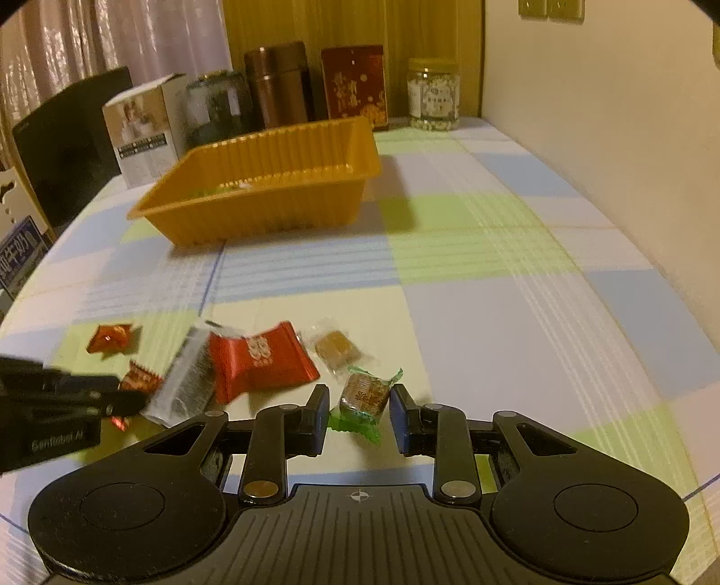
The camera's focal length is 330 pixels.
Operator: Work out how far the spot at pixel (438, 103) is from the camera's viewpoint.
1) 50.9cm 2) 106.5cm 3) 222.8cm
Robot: 1) 50.9cm
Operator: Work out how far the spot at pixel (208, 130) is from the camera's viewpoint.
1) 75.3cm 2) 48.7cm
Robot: 2) 48.7cm
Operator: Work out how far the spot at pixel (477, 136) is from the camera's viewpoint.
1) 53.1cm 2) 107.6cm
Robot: 1) 53.1cm
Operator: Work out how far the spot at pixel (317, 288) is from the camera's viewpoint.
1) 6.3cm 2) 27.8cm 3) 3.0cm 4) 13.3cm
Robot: 2) 27.8cm
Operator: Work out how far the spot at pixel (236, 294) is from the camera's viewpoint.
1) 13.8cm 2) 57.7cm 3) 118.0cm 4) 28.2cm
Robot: 4) 28.2cm
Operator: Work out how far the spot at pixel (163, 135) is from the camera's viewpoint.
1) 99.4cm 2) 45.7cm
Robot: 2) 45.7cm
